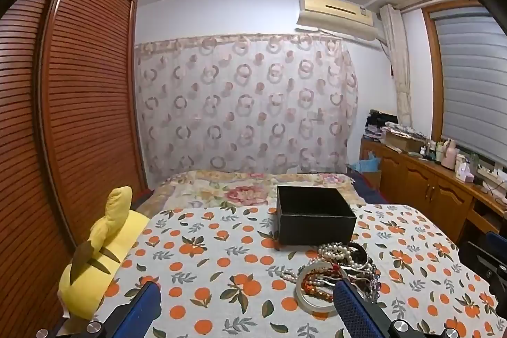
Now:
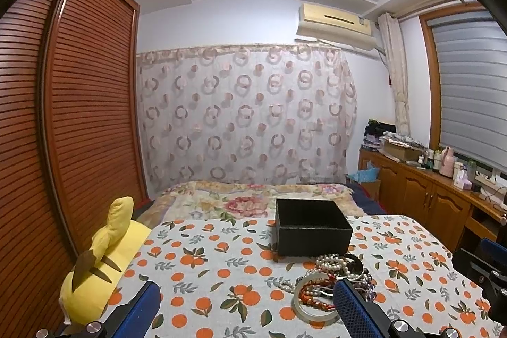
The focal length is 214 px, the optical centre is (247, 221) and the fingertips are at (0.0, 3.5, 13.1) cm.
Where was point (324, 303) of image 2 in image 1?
[328, 293]
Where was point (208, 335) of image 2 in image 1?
[207, 327]
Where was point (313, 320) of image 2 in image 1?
[316, 311]
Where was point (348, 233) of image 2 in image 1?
[352, 221]
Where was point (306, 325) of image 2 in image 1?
[309, 316]
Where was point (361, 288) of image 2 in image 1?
[366, 278]
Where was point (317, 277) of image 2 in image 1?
[320, 266]
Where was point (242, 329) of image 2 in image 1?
[242, 320]
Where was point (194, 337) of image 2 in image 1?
[192, 329]
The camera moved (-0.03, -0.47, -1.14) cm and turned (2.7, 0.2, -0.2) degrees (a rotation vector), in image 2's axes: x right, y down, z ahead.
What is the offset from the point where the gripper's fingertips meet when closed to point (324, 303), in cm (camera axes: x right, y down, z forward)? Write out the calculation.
Match in image 1: (328, 293)
Lens distortion: too large to triangulate
Depth by eye: about 26.7 cm
Right of the camera: about 10.7 cm
Down from the camera: about 11.2 cm
From the fingertips = (right, down, depth) - fingertips = (10.7, 11.2, 26.7) - (0.0, 3.5, 13.1) = (10.7, 7.7, 13.6) cm
Between the fingers? no
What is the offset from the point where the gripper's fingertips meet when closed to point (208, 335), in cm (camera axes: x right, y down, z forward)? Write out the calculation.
Match in image 1: (207, 327)
Lens distortion: too large to triangulate
Depth by eye: about 22.7 cm
Right of the camera: about -4.6 cm
Down from the camera: about 13.6 cm
From the fingertips = (right, down, depth) - fingertips = (-4.6, 13.6, 22.7) - (0.0, 3.5, 13.1) = (-4.6, 10.1, 9.6) cm
Between the fingers? no
